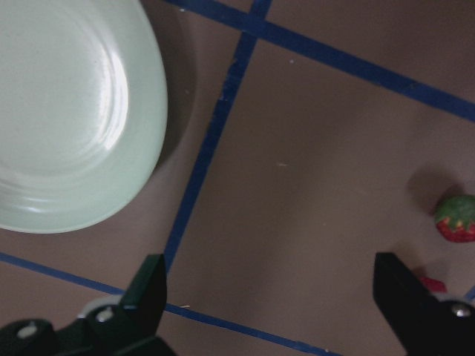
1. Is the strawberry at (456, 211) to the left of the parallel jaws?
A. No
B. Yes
A
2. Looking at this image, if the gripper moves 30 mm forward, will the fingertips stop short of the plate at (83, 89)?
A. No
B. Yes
B
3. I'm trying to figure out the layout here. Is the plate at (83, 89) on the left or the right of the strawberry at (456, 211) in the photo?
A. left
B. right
A
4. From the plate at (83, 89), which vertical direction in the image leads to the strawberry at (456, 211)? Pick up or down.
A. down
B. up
A
